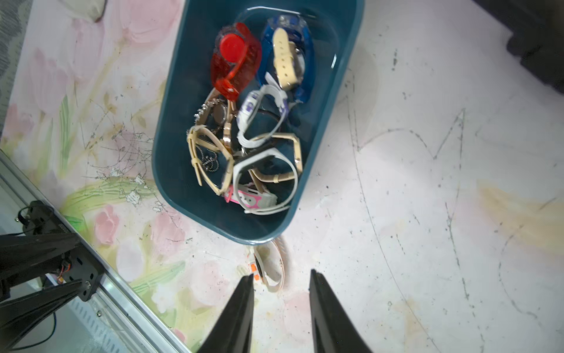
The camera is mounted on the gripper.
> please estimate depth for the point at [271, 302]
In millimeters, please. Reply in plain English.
256 mm, roughly.
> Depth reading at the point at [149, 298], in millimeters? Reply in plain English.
I'd say 315 mm.
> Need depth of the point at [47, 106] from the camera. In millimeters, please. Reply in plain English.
About 355 mm from the camera.
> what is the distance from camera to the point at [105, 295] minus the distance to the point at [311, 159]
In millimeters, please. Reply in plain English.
177 mm behind.
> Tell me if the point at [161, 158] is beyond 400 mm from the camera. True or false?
False
